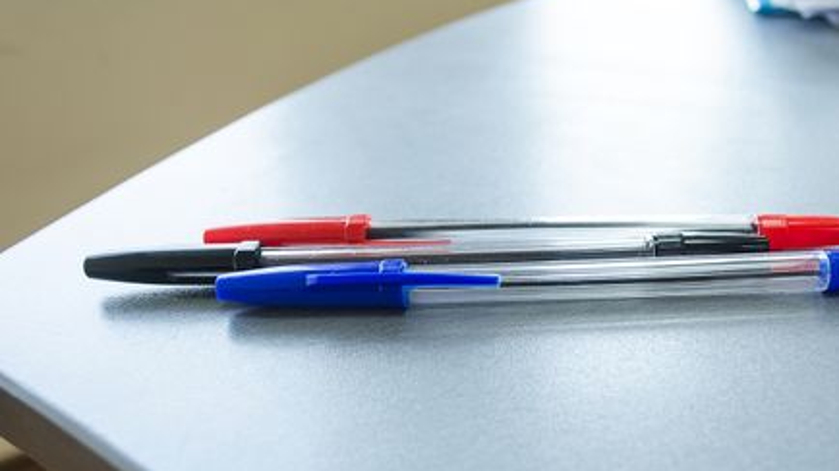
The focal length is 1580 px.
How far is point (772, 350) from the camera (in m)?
0.312
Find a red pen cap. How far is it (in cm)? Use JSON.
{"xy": [296, 232], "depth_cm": 34.6}
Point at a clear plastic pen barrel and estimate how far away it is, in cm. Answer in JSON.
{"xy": [638, 278], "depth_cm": 33.2}
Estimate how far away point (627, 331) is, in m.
0.319
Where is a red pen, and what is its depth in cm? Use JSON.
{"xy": [546, 226], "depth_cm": 35.3}
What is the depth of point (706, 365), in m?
0.307
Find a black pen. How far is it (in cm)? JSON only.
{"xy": [416, 255], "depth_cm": 33.8}
